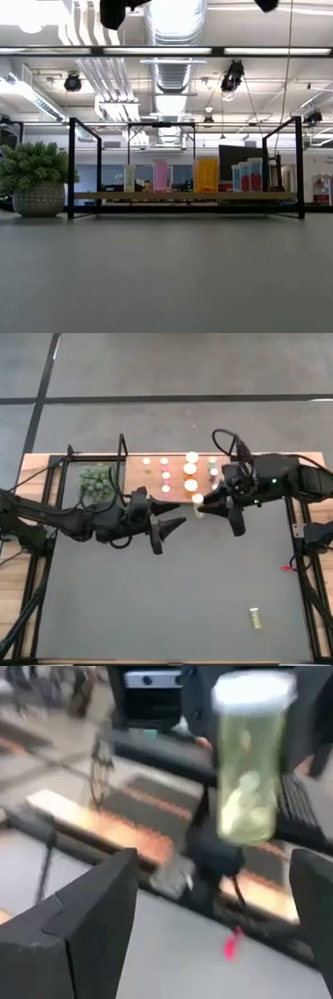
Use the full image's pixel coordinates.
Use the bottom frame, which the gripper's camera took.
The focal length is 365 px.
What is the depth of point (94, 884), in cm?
8.0
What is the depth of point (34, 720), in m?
4.294
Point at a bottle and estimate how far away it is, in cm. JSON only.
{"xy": [247, 763], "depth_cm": 13.5}
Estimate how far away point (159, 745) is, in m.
1.011
